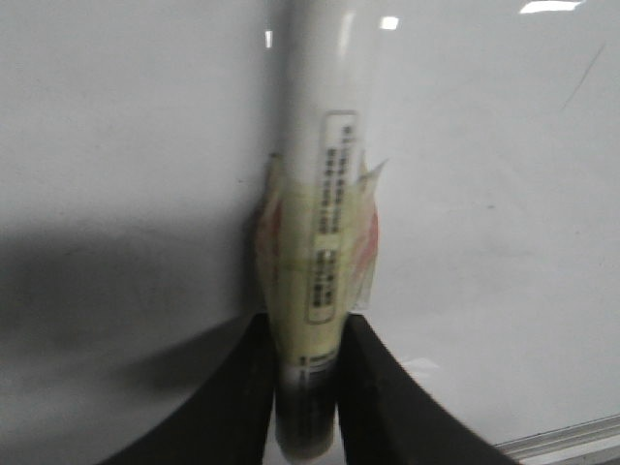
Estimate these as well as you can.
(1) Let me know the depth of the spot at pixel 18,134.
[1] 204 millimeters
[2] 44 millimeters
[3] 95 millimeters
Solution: 3
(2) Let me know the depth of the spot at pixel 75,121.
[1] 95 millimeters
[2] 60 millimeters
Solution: 1
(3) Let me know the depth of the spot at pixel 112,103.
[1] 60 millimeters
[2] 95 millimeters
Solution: 2
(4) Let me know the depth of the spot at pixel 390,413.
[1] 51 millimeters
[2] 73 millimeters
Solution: 2
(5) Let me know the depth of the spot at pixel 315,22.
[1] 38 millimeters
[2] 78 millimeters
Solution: 2
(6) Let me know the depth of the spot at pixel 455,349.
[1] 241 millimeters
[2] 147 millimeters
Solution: 2
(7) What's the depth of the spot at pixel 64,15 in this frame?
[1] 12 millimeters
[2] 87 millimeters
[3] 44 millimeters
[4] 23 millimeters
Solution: 2
